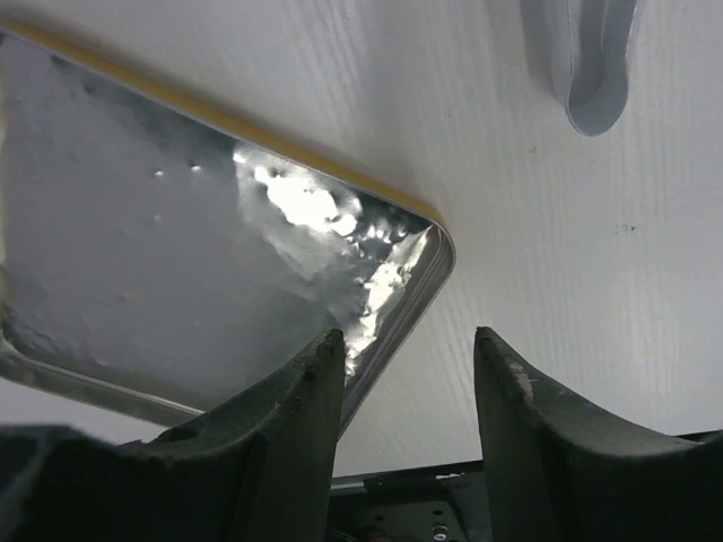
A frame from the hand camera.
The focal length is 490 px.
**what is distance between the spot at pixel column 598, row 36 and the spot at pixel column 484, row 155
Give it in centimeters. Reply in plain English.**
The spot at pixel column 484, row 155 lies at a distance from the spot at pixel column 598, row 36 of about 5 cm.

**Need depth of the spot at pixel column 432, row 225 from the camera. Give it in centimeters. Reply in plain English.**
From the viewpoint of this photo, the spot at pixel column 432, row 225 is 19 cm away.

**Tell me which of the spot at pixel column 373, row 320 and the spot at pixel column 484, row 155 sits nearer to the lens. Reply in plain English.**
In the depth comparison of the spot at pixel column 373, row 320 and the spot at pixel column 484, row 155, the closer one is the spot at pixel column 484, row 155.

